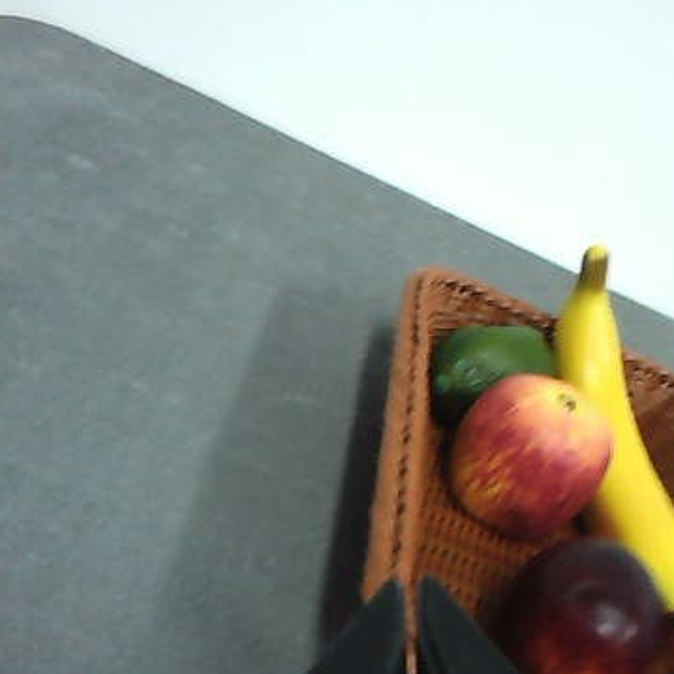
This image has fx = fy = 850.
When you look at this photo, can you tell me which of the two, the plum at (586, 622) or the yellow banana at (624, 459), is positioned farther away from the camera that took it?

the yellow banana

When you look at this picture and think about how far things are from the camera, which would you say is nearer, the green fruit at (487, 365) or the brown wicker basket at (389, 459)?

the brown wicker basket

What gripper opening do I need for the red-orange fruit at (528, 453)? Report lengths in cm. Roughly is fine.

~7 cm

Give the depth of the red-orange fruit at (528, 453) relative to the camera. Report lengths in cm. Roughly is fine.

~36 cm

